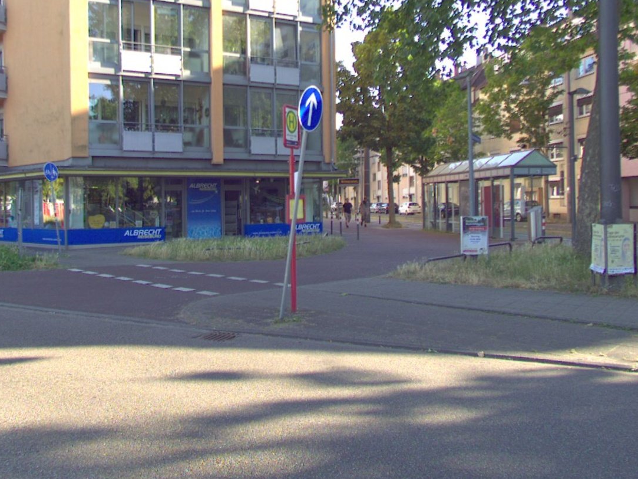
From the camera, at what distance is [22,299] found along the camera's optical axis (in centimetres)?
1004

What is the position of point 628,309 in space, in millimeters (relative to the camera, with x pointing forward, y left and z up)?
(9425, -4430, -961)

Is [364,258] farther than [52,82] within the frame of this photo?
No

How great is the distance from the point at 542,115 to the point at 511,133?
2550mm

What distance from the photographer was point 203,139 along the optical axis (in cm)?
2196

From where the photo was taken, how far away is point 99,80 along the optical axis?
62.6ft

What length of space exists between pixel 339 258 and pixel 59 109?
441 inches

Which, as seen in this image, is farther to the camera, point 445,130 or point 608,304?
point 445,130

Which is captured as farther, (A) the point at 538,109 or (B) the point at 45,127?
(A) the point at 538,109

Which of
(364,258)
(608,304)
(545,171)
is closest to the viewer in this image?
(608,304)

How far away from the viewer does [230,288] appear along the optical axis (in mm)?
11646

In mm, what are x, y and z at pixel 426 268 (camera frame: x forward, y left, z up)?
(13396, -2294, -601)

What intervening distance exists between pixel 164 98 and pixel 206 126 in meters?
1.96

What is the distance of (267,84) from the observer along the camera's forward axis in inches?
890

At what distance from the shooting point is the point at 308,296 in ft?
35.6

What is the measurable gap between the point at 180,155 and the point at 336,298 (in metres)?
12.2

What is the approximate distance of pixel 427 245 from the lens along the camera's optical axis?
70.4 ft

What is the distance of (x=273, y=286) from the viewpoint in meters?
12.1

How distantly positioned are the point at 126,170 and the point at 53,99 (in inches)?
161

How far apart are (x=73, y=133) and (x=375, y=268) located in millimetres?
10936

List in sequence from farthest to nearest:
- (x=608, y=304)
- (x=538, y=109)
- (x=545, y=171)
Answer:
(x=538, y=109) > (x=545, y=171) > (x=608, y=304)

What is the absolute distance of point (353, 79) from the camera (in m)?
33.3

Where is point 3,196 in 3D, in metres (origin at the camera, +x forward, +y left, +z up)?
(22.22, 12.74, 1.62)
